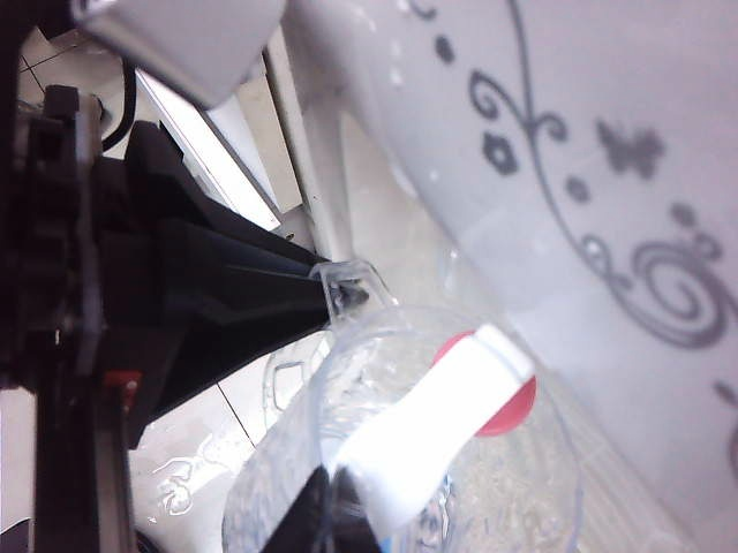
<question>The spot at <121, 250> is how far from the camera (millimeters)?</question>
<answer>116 mm</answer>
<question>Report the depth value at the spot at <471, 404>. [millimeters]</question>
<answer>103 mm</answer>
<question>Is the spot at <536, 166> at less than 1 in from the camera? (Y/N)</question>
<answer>N</answer>
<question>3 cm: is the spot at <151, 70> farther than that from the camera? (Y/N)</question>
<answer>Y</answer>
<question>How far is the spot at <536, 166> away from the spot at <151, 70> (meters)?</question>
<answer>0.054 m</answer>
